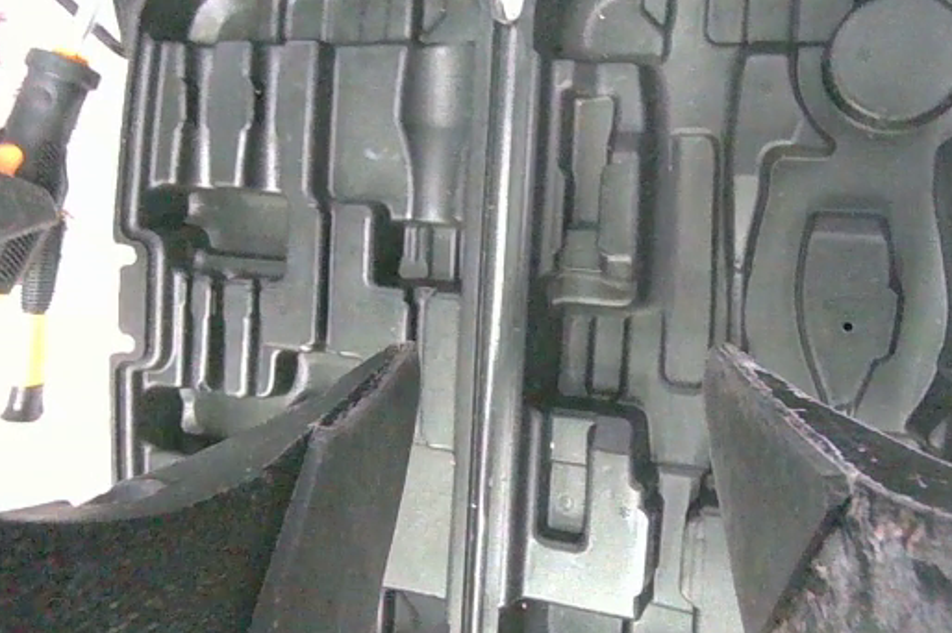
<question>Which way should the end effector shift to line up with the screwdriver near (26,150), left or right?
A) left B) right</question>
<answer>A)</answer>
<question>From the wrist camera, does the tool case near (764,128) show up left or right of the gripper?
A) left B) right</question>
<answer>B)</answer>
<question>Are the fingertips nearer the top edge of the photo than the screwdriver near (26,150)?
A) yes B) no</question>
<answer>B)</answer>
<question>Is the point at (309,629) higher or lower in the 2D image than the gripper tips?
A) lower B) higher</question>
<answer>A)</answer>
